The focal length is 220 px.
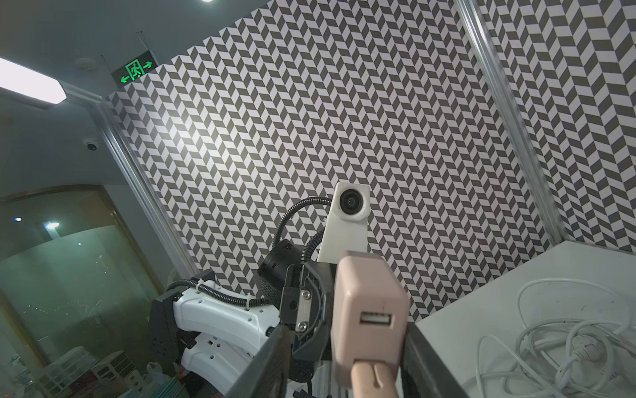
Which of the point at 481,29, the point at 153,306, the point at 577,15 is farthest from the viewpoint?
the point at 481,29

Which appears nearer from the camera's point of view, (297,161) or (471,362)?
(471,362)

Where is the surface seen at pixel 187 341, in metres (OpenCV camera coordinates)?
(-0.248, 0.198, 0.356)

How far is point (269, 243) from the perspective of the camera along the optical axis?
64.1 centimetres

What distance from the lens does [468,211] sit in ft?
2.15

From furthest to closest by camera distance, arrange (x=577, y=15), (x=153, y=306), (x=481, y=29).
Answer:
(x=481, y=29), (x=577, y=15), (x=153, y=306)

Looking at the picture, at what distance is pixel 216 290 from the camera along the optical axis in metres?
0.35

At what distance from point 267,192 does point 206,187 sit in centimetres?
17.3

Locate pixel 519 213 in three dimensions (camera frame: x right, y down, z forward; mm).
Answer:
(533, 7, 663)

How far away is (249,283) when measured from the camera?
0.65 metres

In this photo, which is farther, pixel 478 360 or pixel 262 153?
pixel 262 153

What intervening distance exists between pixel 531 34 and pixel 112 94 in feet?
3.41

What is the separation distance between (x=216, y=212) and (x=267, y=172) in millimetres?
183

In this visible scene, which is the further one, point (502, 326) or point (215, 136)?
point (215, 136)

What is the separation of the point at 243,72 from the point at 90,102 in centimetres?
39.1

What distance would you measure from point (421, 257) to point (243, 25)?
2.519ft

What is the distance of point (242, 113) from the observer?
597 mm

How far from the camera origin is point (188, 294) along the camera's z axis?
0.35 metres

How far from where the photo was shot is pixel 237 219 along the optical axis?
63.5 centimetres

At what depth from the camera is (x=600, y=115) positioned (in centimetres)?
46.0

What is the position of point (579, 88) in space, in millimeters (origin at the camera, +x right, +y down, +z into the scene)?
(506, -245, 469)

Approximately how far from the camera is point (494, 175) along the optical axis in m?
0.65

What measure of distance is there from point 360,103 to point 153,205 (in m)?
0.63
